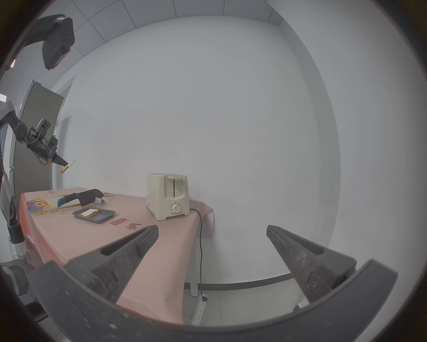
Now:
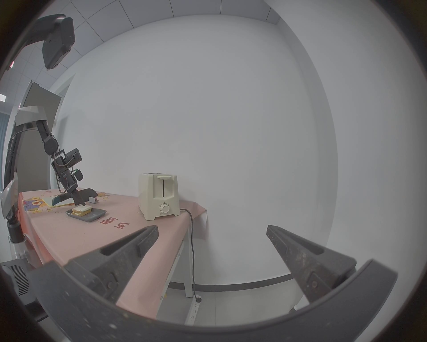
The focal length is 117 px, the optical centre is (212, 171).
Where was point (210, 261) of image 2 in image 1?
[216, 260]
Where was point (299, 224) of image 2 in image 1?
[303, 223]
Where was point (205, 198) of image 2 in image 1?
[212, 198]
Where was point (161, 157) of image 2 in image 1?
[168, 157]
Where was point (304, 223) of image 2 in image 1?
[308, 222]
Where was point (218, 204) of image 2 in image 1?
[225, 204]
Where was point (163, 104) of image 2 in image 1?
[170, 104]
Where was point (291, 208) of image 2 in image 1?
[295, 207]
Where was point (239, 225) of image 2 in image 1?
[245, 225]
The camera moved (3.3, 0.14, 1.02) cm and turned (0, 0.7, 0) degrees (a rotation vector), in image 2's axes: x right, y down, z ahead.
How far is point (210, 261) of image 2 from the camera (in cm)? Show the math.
Same point in image 1: (216, 260)
Lens distortion: too large to triangulate
Depth by eye ≈ 67.8 cm
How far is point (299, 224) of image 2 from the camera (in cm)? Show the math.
Same point in image 1: (303, 223)
Lens distortion: too large to triangulate
Depth by eye ≈ 68.8 cm
